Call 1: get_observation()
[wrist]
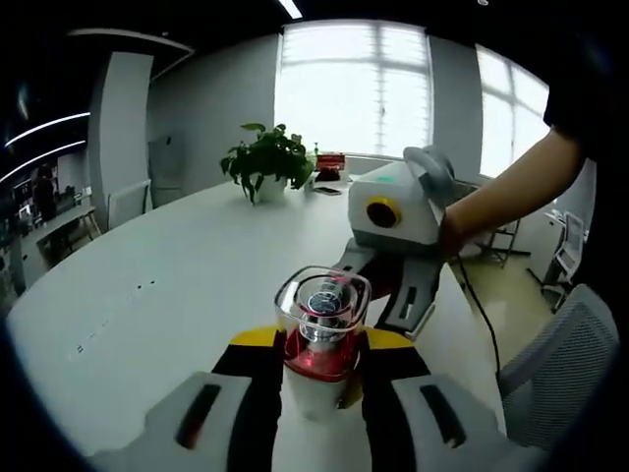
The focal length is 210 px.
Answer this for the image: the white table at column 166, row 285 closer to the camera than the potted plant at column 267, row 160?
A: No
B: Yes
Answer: B
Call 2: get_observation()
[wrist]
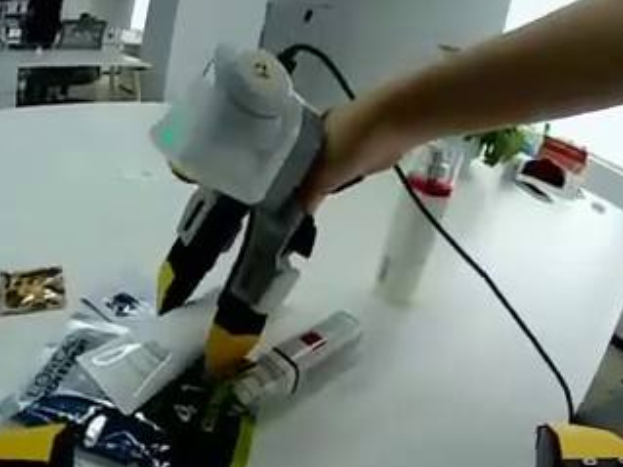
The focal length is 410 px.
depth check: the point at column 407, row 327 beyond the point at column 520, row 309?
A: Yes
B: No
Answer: B
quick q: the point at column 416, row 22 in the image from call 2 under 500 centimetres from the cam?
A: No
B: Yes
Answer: B
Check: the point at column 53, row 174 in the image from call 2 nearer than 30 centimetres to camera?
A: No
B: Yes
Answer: A
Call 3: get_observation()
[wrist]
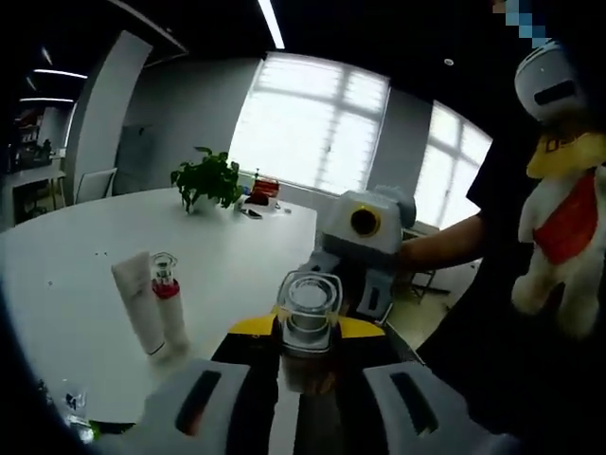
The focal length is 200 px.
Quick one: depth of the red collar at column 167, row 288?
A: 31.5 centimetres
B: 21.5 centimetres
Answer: B
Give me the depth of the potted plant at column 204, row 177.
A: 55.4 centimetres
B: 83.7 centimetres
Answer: B
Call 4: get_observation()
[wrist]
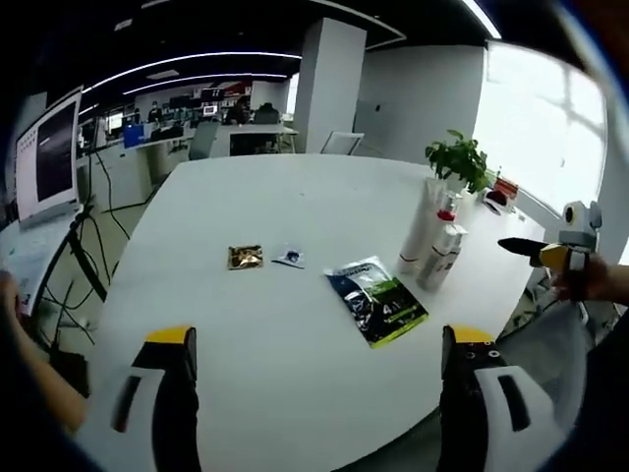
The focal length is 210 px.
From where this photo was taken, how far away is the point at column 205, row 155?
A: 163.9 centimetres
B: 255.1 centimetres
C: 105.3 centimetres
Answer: A
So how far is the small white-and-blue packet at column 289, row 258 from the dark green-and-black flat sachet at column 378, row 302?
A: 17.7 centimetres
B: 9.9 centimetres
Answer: A
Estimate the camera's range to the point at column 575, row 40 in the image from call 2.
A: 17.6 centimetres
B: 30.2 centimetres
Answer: A
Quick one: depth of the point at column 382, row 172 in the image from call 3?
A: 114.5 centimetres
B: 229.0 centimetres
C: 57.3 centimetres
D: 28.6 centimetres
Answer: B
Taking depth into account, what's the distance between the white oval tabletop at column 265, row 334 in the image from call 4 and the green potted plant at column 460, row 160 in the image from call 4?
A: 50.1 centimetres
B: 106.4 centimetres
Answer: B
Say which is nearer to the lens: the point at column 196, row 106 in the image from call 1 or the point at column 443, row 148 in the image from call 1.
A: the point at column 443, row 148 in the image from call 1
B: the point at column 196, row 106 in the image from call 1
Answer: A
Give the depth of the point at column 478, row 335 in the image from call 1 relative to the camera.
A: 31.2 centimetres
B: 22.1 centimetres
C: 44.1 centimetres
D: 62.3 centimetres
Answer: B
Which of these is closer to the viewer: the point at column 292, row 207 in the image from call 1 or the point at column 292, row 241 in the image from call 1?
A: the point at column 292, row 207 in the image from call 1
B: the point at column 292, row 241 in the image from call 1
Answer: B
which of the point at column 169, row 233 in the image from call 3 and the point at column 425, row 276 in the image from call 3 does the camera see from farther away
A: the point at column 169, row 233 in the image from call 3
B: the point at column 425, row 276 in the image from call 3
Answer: B
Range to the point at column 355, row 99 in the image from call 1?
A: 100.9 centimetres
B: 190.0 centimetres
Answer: B
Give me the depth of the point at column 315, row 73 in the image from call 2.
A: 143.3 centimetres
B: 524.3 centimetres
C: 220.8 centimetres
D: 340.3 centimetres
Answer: D
